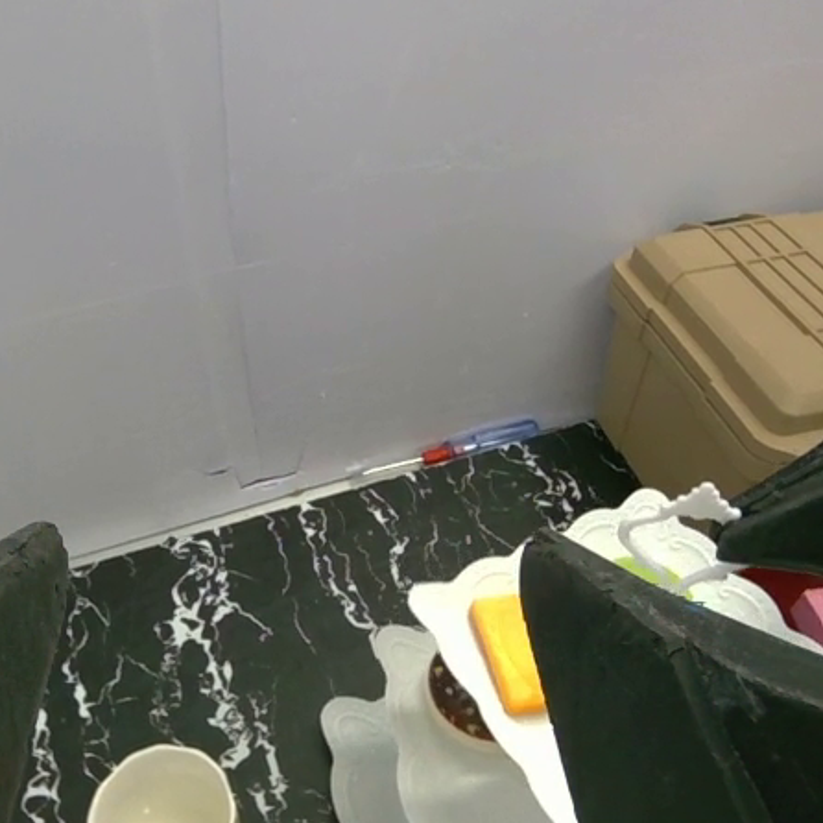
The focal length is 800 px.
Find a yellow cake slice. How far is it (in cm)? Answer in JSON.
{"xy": [493, 611], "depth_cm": 35.3}
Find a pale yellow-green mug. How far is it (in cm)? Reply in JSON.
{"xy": [163, 812], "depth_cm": 48.7}
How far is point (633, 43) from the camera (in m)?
0.564
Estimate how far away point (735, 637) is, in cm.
9.1
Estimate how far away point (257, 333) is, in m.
0.643
